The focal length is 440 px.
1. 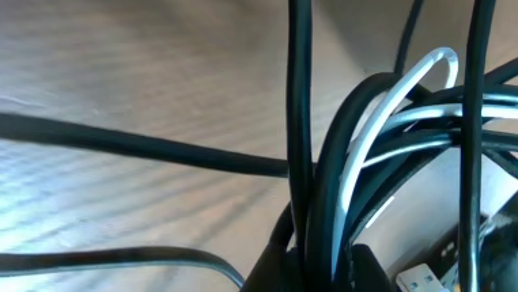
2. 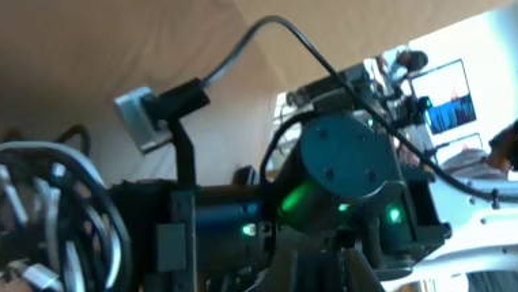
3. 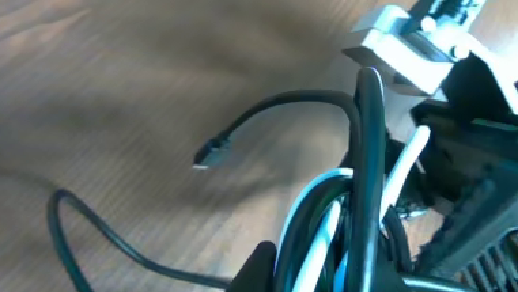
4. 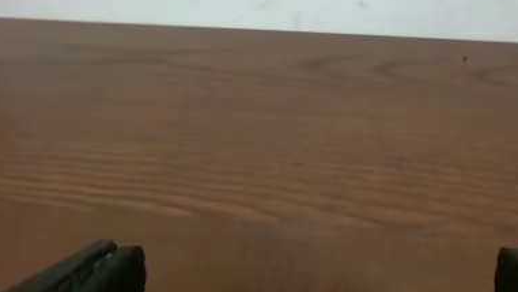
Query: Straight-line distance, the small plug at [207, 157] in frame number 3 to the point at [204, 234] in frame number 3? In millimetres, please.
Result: 54 millimetres.
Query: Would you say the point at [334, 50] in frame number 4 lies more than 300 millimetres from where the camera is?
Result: Yes.
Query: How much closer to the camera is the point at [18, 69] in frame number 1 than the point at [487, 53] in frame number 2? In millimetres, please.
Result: 3294 millimetres.
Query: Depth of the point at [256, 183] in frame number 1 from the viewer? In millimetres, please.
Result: 240 millimetres.
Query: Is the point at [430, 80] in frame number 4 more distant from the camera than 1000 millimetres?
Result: No.
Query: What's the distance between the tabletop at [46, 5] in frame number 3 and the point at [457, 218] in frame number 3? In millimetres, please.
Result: 298 millimetres.
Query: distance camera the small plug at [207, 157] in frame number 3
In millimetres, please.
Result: 324 millimetres.
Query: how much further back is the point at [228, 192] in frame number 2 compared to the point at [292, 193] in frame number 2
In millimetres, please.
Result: 42 millimetres.
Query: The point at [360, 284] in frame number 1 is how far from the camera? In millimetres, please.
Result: 72 millimetres.
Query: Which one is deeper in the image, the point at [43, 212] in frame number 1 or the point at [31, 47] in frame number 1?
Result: The point at [43, 212] in frame number 1.
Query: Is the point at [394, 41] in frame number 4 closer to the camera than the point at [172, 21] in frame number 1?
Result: No.
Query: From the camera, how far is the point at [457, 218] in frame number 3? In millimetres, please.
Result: 150 millimetres.
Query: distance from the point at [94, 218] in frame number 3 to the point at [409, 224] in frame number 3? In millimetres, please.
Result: 246 millimetres.
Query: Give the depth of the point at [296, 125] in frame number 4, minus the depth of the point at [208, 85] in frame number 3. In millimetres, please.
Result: 82 millimetres.
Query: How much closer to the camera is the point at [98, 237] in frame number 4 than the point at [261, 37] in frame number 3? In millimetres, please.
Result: 54 millimetres.
